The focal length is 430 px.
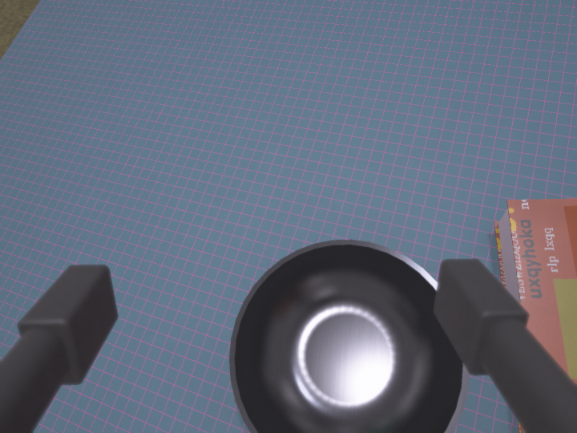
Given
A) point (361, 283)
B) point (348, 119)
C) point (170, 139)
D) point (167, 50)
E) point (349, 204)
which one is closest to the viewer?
point (361, 283)

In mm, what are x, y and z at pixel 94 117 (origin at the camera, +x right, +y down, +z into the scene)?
(-165, -84, 363)

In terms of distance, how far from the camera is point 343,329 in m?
0.248

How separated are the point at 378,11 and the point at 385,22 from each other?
13mm

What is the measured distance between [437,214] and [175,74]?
0.244 m

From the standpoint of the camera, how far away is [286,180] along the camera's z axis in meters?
0.299

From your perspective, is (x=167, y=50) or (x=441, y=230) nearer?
(x=441, y=230)

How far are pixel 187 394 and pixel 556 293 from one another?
8.24 inches

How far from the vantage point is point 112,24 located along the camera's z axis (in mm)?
405

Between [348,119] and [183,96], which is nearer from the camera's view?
[348,119]

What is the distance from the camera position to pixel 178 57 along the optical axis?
369 mm

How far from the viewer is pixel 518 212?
22.6cm

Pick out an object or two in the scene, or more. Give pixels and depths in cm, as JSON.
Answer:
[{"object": "bowl", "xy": [345, 346], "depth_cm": 24.4}]

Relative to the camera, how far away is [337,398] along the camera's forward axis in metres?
0.235

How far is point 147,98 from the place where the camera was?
0.358 meters

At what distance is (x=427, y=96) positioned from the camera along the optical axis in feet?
0.989

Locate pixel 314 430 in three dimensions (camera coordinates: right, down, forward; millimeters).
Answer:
(14, 113, 225)

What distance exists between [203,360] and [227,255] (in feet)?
0.223
